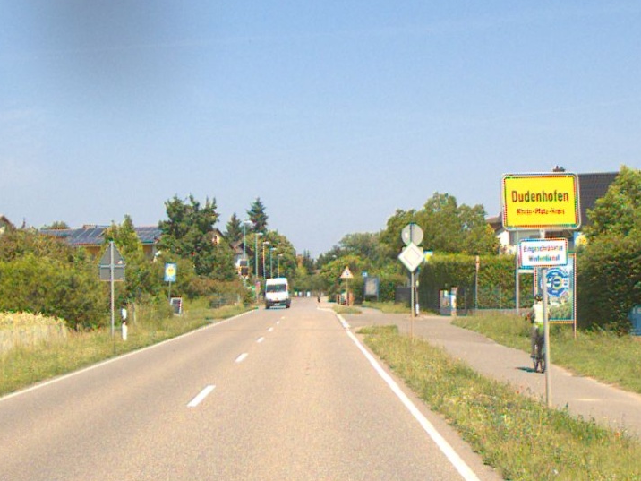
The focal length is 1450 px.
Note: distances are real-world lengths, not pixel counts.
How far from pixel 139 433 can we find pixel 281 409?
3.51 m

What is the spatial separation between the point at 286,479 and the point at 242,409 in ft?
23.6

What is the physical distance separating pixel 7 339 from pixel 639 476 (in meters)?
26.1

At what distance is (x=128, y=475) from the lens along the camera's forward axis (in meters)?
12.3

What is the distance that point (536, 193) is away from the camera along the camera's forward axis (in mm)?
17541

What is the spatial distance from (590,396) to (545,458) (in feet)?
48.8

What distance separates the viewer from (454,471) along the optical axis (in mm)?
12553

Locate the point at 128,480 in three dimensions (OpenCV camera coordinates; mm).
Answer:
(-1586, 1885, 11928)

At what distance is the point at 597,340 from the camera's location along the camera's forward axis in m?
46.9

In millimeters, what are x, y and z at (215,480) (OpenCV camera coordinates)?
(-870, 1890, 11933)

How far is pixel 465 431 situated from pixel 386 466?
3.15 meters

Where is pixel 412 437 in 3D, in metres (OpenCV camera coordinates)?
(0.99, 2.03, 15.52)

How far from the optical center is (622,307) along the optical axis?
4697cm

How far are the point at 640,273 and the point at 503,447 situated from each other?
113ft

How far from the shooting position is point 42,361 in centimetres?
3267

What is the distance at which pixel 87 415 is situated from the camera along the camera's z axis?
18.7 meters

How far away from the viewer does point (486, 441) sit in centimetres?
1418

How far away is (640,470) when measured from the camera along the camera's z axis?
12.3m
